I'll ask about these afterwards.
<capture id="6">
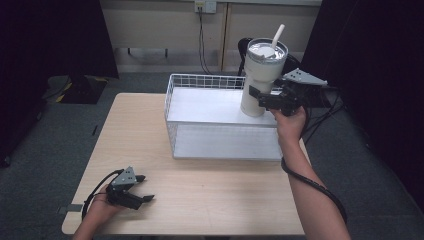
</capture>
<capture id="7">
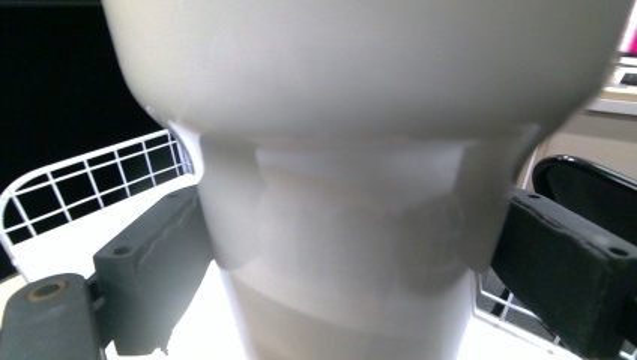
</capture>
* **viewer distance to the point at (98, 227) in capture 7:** 26.6 centimetres.
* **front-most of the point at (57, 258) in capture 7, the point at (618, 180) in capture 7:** The point at (57, 258) in capture 7.
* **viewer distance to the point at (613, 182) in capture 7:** 47.6 centimetres.
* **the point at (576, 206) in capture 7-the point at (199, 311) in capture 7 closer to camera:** The point at (199, 311) in capture 7.
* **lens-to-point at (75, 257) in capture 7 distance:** 23.5 centimetres.
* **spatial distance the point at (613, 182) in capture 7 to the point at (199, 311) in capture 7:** 58.4 centimetres.
